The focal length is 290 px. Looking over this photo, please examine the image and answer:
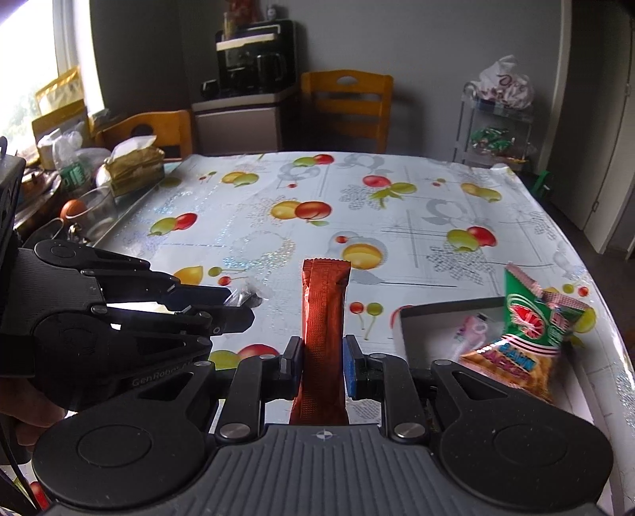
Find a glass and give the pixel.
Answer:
(99, 206)

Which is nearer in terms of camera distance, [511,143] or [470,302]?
[470,302]

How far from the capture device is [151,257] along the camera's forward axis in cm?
40.5

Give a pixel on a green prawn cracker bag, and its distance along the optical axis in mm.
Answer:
(532,330), 200 mm

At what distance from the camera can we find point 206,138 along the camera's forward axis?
1.155 metres

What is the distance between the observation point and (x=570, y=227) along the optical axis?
175.5 centimetres

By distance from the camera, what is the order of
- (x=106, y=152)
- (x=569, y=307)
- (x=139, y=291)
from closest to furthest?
1. (x=139, y=291)
2. (x=569, y=307)
3. (x=106, y=152)

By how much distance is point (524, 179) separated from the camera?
3.936 feet

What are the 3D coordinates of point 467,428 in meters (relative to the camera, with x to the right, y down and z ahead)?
(0.030, 0.033, 0.051)

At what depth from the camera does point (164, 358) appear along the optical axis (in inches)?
4.14

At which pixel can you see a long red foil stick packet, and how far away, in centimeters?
(324, 310), 15.5 centimeters

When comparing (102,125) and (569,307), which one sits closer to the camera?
(569,307)

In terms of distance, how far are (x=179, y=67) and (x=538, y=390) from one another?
6.022ft

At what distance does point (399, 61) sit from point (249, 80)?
706mm

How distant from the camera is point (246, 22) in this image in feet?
3.290

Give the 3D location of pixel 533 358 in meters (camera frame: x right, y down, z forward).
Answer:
(0.177, 0.073, 0.196)

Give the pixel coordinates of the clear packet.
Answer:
(244, 297)

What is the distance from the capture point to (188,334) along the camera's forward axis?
127 millimetres

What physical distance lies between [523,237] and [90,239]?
765 millimetres

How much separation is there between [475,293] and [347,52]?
1.327 meters

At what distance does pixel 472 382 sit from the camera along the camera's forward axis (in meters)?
0.071

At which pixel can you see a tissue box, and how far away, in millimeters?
(135,165), 531 millimeters

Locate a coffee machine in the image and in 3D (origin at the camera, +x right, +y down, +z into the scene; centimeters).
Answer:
(254, 60), at (-31.9, -97.1, 107.8)
